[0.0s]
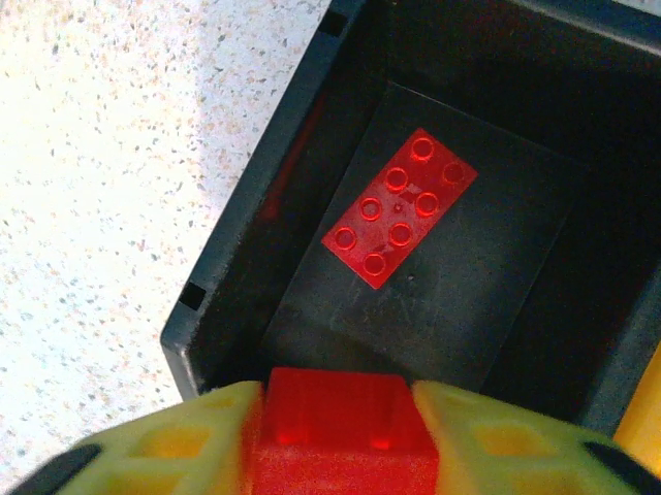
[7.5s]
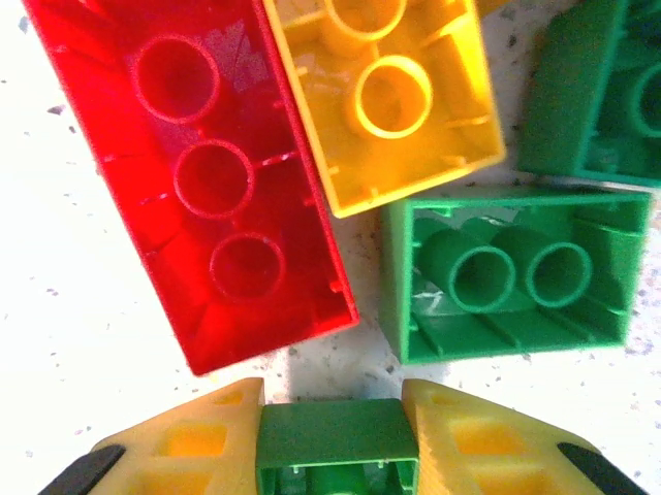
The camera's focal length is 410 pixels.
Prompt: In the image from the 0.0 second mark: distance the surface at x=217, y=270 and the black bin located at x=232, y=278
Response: My estimate is 0.8 centimetres.

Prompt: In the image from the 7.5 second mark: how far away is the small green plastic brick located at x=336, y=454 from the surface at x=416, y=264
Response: About 4.2 centimetres.

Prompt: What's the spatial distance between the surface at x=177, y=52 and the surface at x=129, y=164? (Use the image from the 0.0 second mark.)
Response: Approximately 6.4 centimetres.

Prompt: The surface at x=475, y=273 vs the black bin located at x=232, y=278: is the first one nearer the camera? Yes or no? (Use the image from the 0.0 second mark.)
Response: No

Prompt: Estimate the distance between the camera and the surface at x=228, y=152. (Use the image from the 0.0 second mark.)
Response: Roughly 20.2 centimetres from the viewpoint.

